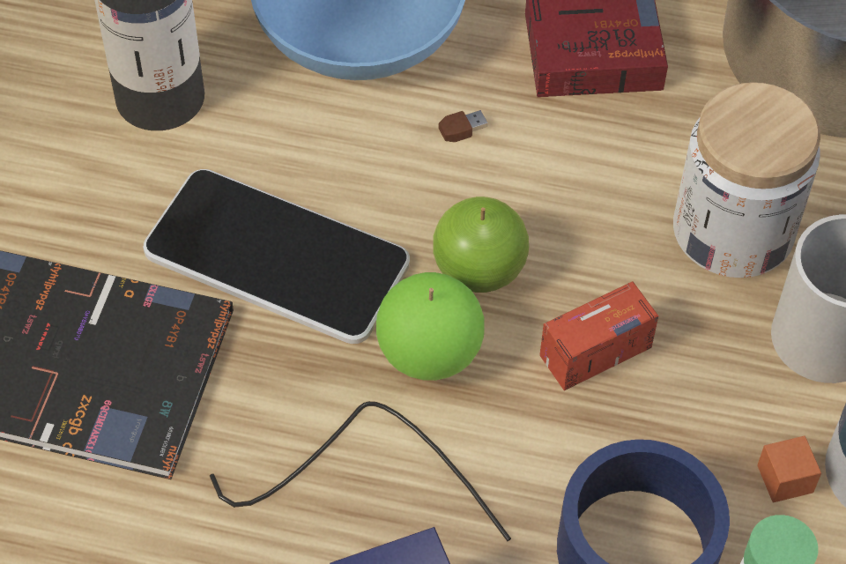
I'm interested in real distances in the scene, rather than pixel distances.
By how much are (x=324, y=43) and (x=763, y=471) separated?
0.42 m

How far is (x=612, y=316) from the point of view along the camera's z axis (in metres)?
1.10

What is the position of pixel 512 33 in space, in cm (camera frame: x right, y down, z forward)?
(6.2, -17.2, 127.4)

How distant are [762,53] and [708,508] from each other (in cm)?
33.1

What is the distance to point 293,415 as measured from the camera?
110.5 centimetres

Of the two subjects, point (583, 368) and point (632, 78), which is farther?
point (632, 78)

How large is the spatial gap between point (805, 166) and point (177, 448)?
0.40 metres

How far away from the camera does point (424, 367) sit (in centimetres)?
108.3

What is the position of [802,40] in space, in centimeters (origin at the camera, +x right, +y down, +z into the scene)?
(24.0, -15.2, 116.6)

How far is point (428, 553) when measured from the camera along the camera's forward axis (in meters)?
0.99

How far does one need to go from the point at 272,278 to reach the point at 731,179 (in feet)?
0.95

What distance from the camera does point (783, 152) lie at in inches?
42.61

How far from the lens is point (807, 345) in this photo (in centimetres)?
109.7

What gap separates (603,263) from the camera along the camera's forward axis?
1.17 metres

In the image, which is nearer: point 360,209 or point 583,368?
point 583,368

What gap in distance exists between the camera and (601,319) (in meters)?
1.10

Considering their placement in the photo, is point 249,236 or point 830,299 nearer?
point 830,299
